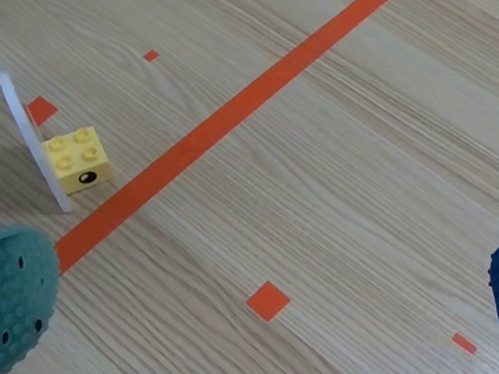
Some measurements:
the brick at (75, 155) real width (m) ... 0.035
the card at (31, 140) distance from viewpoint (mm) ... 319
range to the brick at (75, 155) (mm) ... 338
